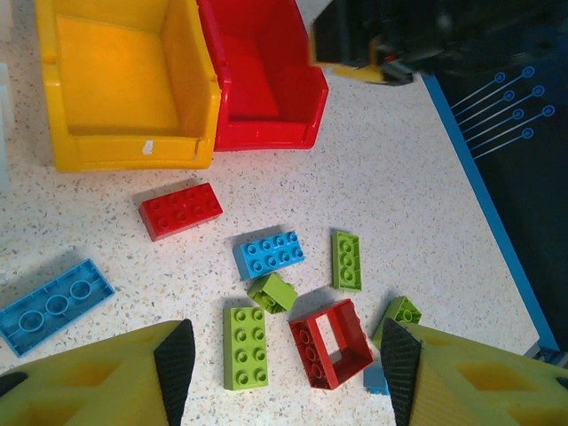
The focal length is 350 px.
> how long the lime green brick located at (245, 347) is (centimetres)? Reply in plain English.
The longest visible dimension of the lime green brick located at (245, 347) is 6.3 cm.
> Am I right that the lime green brick located at (245, 347) is wider than 6 cm?
no
> Find the true width of the red brick located at (180, 210). Answer in centimetres. Reply in plain English.
The physical width of the red brick located at (180, 210) comes out to 3.4 cm.
> How long is it, the narrow green brick located at (347, 260) (centimetres)? Reply in plain English.
The estimate for the length of the narrow green brick located at (347, 260) is 6.4 cm.
> Give the 3D distance separating the small tilted green brick located at (272, 292) and the narrow green brick located at (347, 260). Answer in centimetres. Reply in plain English.
The distance from the small tilted green brick located at (272, 292) to the narrow green brick located at (347, 260) is 12.0 cm.
> How far is the orange-yellow bin located at (134, 151) located from the red brick located at (180, 210) (centimetres)? Reply in plain English.
A straight line from the orange-yellow bin to the red brick located at (180, 210) would be 6.0 cm long.
> How far off is the long blue brick located at (55, 304) from the lime green brick located at (245, 347) (centimetres)? Reply in plain English.
The lime green brick located at (245, 347) and the long blue brick located at (55, 304) sit about 14.1 cm from each other.
